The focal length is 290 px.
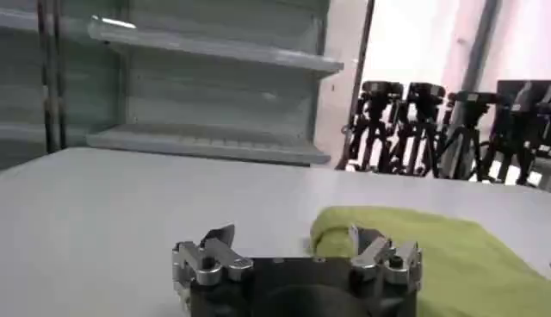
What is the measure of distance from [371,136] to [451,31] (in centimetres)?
99.5

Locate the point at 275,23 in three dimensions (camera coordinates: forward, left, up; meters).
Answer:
(1.358, 0.006, 0.664)

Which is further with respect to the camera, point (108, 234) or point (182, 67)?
point (182, 67)

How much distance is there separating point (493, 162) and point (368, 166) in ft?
2.350

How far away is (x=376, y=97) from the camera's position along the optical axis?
126.2cm

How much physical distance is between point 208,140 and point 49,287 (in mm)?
947

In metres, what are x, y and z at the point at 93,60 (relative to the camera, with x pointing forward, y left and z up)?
(1.020, 0.663, 0.367)

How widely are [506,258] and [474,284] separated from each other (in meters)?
0.093

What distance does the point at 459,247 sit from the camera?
0.327 m

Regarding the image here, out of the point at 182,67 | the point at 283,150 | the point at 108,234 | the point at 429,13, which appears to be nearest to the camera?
the point at 108,234

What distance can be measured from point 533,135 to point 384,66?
2.631ft

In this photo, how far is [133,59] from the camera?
1.273 m

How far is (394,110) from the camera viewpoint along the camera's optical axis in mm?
1146

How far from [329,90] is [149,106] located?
88.7 centimetres

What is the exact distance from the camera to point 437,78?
1771 mm

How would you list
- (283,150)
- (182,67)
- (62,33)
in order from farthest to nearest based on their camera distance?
(182,67) → (283,150) → (62,33)

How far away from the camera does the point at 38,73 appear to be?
122.4cm

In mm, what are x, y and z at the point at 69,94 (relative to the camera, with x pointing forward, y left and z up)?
(889, 654, 214)

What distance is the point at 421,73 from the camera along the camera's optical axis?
5.699ft

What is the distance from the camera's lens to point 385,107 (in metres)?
1.283

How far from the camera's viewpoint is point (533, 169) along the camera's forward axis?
4.610 ft

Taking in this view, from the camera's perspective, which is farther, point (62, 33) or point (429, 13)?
point (429, 13)

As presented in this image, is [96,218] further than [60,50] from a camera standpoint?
No
